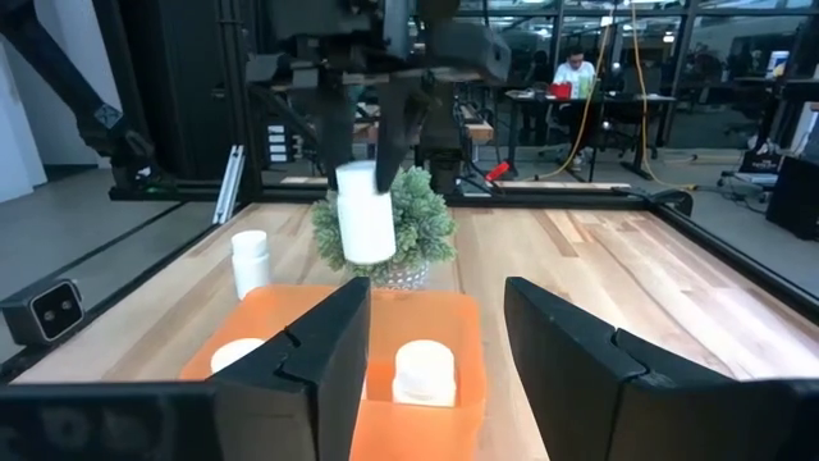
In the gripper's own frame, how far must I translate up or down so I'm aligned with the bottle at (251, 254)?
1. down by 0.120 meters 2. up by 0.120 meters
1
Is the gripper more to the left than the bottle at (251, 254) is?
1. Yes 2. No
2
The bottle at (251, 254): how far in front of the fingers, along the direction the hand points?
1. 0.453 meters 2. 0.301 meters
2
